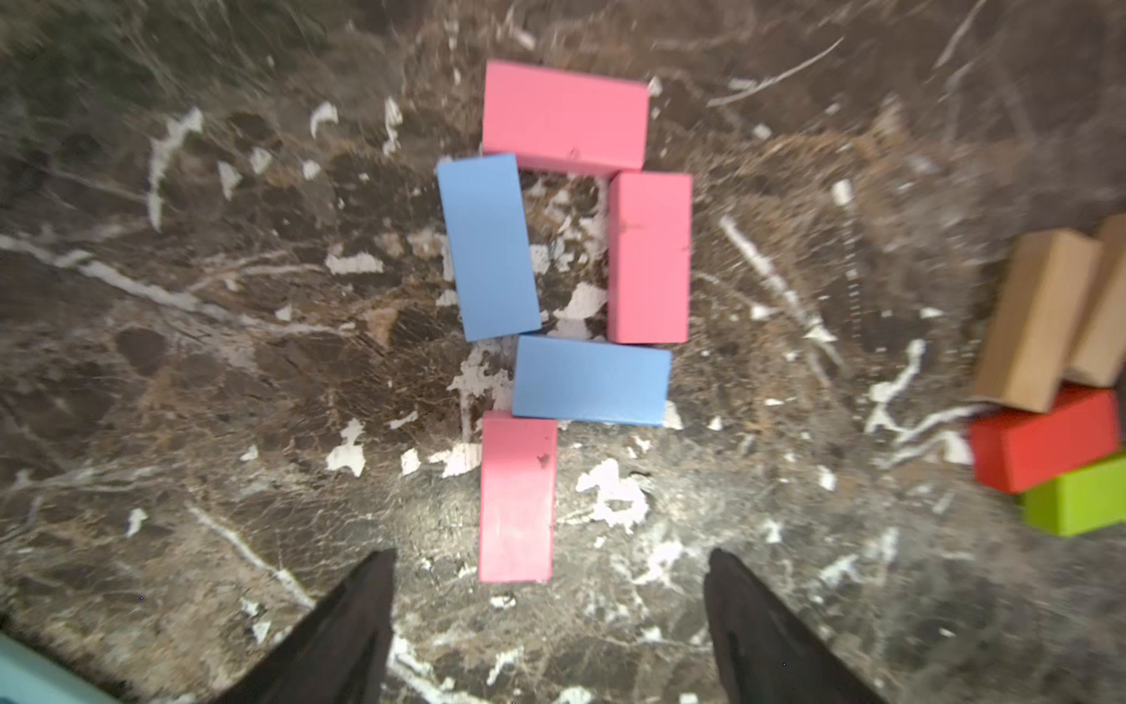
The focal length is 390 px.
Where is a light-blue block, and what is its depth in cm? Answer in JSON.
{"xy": [478, 184], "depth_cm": 14.0}
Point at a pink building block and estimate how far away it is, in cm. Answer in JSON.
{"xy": [518, 441], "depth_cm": 15.0}
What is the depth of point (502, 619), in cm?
17.1
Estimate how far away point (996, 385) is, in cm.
18.0
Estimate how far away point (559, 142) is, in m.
0.142
